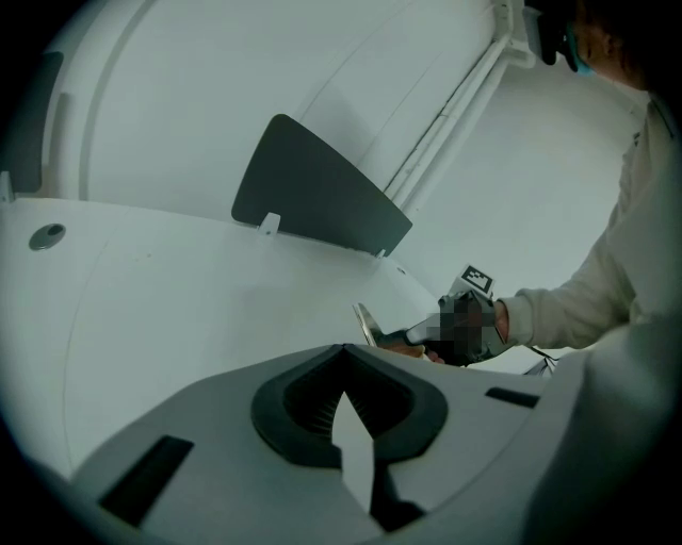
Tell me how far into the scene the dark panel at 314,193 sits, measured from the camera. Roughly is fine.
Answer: About 39 centimeters
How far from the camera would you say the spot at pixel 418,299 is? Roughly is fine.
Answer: About 68 centimeters
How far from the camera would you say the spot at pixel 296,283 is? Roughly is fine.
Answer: About 32 centimeters
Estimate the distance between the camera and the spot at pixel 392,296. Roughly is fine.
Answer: About 55 centimeters
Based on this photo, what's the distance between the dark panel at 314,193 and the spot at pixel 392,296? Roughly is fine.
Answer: About 42 centimeters
